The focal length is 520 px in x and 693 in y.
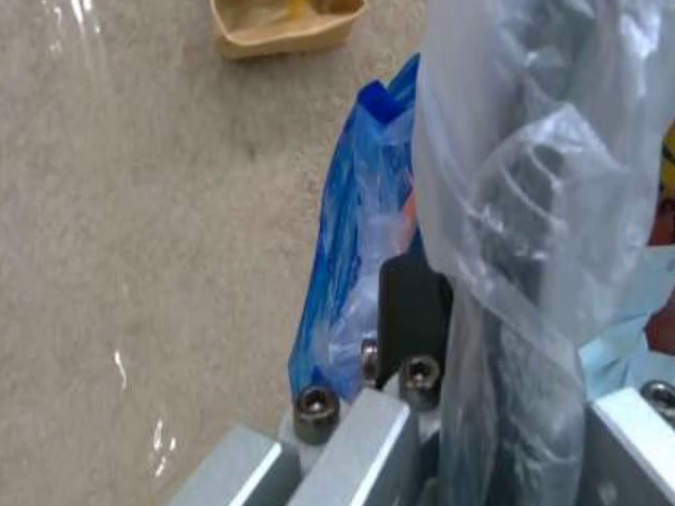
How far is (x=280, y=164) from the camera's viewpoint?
511mm

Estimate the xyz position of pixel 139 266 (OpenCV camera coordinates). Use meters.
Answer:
(-0.164, 0.008, 0.459)

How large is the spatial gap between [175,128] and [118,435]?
206 mm

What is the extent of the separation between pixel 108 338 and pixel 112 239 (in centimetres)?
6.3

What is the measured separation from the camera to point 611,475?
2.99 inches

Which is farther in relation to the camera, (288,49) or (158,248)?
(288,49)

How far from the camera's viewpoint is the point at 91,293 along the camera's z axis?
1.464 ft

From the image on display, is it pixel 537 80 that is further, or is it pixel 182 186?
pixel 182 186

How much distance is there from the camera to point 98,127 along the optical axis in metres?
0.48

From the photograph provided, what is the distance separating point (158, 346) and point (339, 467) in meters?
0.40

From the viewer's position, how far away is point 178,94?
1.659 ft

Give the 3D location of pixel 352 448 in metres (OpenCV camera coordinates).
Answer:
(0.002, 0.022, 0.079)

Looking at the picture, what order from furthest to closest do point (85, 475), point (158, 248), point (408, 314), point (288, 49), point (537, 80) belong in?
point (288, 49), point (158, 248), point (85, 475), point (408, 314), point (537, 80)

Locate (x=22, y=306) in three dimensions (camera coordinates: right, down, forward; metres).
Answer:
(-0.241, 0.031, 0.433)

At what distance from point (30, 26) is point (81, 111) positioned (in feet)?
0.24

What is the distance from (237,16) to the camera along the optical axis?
521 mm

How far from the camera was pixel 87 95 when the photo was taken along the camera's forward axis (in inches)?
19.12

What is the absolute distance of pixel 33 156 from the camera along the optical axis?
462 mm

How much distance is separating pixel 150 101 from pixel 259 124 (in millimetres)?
98

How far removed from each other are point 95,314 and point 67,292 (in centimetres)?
2.4

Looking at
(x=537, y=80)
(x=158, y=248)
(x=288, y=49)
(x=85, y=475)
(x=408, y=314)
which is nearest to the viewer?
(x=537, y=80)

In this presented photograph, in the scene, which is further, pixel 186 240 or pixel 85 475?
pixel 186 240

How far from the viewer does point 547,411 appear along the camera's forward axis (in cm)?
8.0
